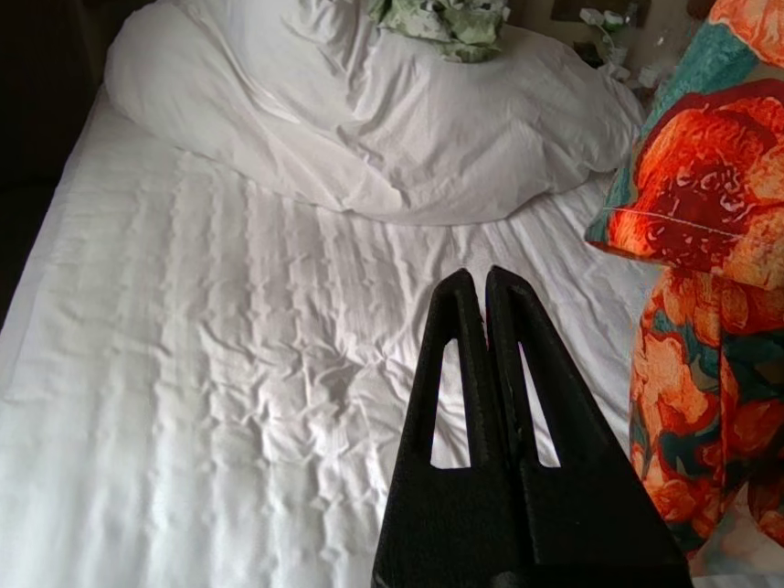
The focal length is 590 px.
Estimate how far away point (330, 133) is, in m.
1.04
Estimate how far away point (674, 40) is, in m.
2.01
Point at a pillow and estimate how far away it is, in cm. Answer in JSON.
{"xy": [401, 136], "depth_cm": 105.0}
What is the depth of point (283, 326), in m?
0.89
